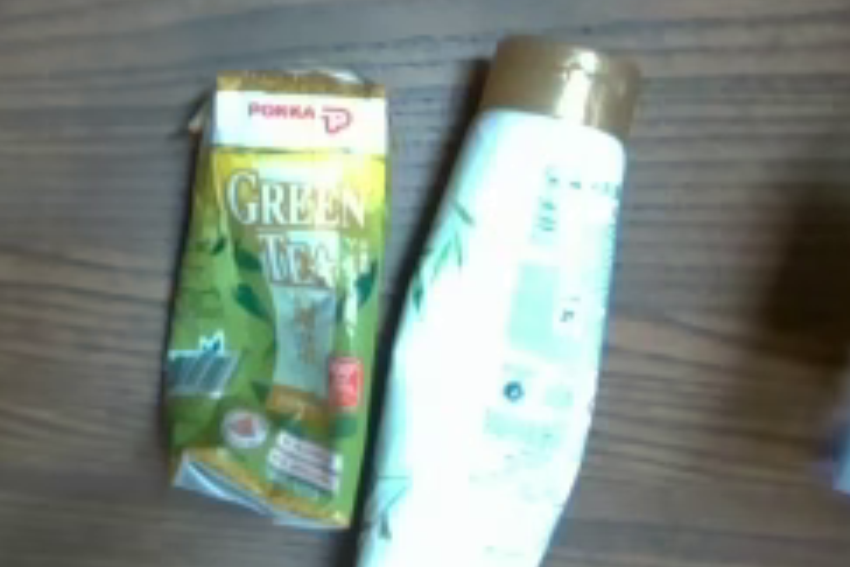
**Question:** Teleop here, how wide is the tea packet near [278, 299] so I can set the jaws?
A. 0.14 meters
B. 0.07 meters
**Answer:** B.

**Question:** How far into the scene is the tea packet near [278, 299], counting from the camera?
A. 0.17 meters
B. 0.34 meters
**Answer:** B.

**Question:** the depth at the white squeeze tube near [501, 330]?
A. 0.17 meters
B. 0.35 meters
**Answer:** B.

